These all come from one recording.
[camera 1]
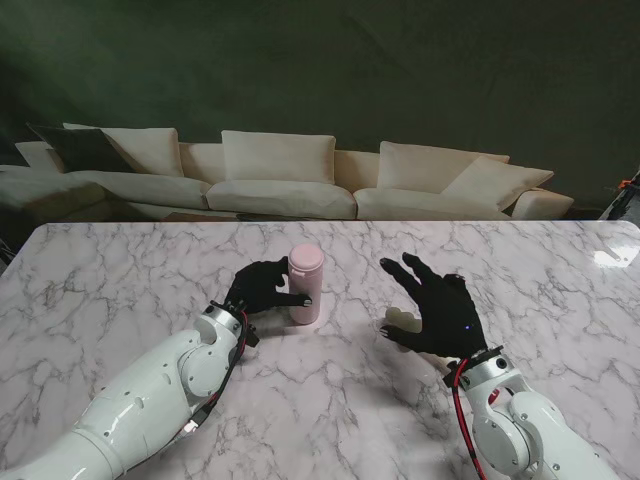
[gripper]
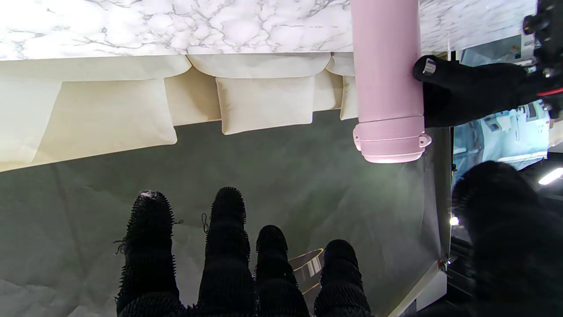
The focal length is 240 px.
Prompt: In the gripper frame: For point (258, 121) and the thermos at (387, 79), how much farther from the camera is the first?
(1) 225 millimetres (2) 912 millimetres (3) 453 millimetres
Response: 3

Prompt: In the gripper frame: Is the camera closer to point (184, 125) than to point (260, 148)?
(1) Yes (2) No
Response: 1

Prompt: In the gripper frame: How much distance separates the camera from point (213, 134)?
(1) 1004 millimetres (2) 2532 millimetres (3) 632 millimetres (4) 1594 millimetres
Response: 3

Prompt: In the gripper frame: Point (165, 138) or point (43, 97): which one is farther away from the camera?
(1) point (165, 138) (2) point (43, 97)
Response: 1

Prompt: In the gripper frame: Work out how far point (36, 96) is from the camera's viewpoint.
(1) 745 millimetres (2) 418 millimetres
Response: 2

